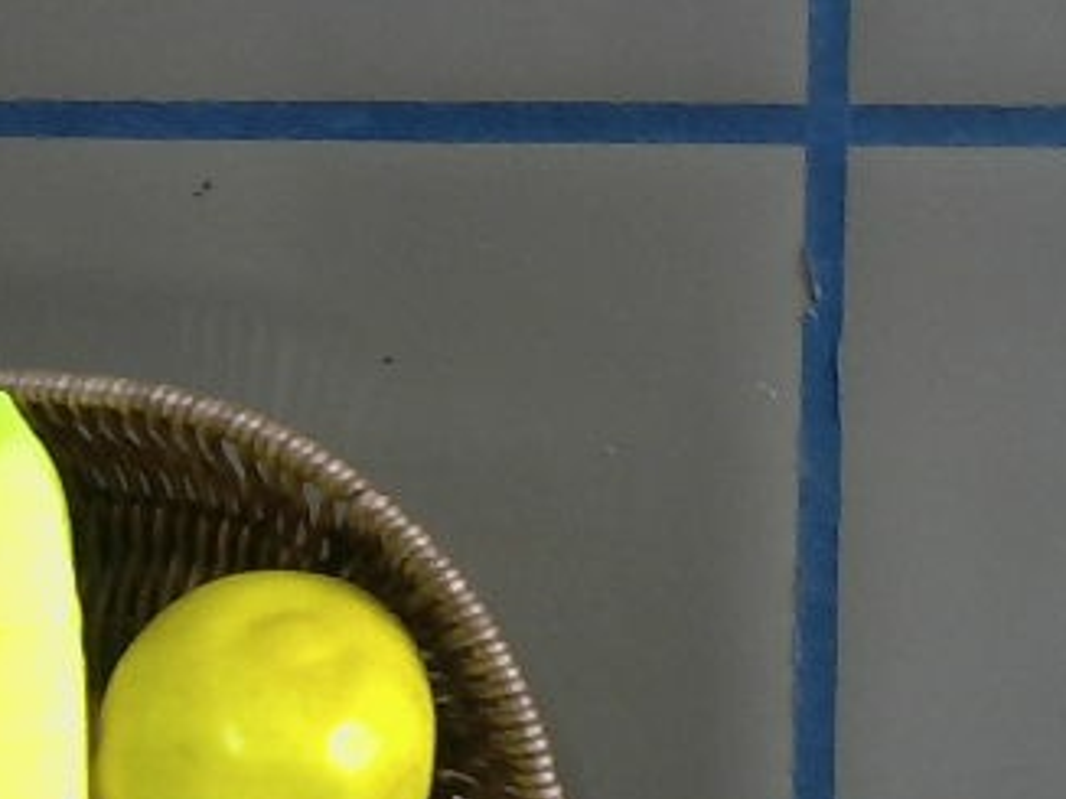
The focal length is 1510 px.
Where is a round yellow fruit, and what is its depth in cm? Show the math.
Position in the image: (262, 764)
Edges: (99, 748), (431, 748)
Size in the image = 431 − 99 = 332 px
True size ≈ 6.7 cm
Distance from the camera = focal length × true size ÷ size in the image = 1510 × 6.7 ÷ 332 = 30.5 cm
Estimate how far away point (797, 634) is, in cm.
36.8
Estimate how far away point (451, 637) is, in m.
0.337
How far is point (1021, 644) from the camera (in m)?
0.362
